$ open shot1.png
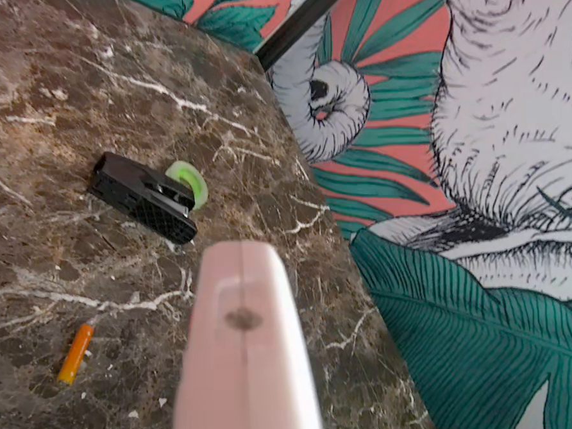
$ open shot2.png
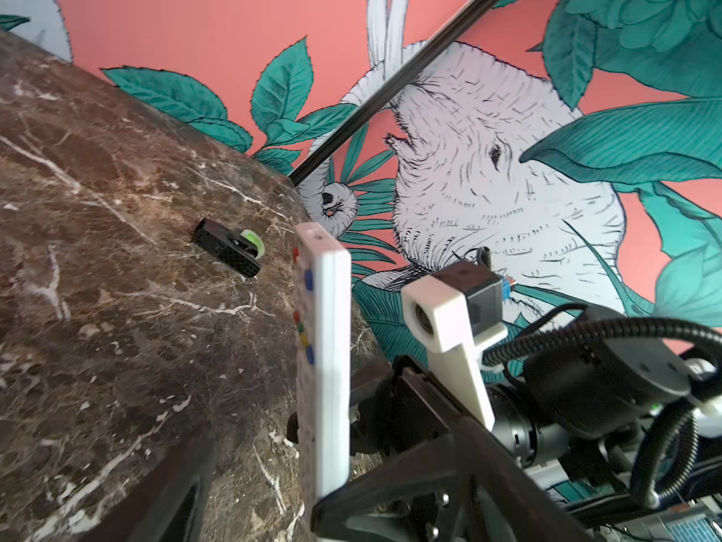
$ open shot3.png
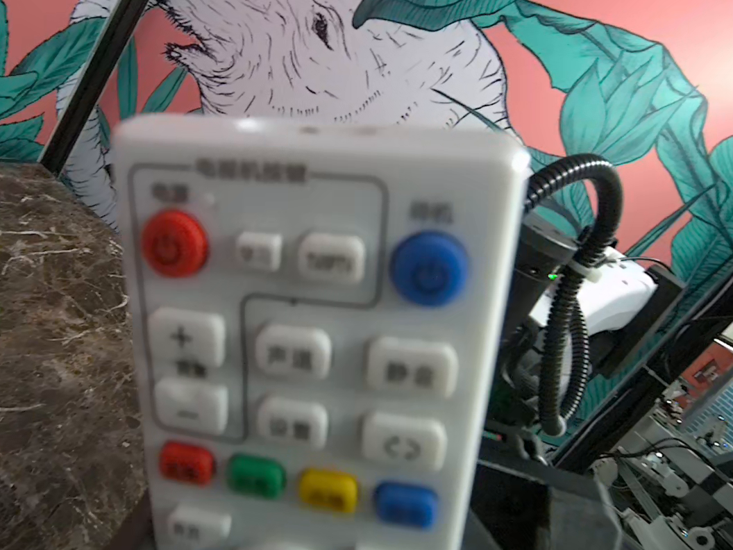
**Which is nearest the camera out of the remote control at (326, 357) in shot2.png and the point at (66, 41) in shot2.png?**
The remote control at (326, 357) in shot2.png

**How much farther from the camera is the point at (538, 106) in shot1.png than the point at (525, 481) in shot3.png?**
20.4 in

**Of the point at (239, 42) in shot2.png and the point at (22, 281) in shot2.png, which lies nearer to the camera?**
The point at (22, 281) in shot2.png

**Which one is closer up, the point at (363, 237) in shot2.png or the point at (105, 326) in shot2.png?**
The point at (105, 326) in shot2.png

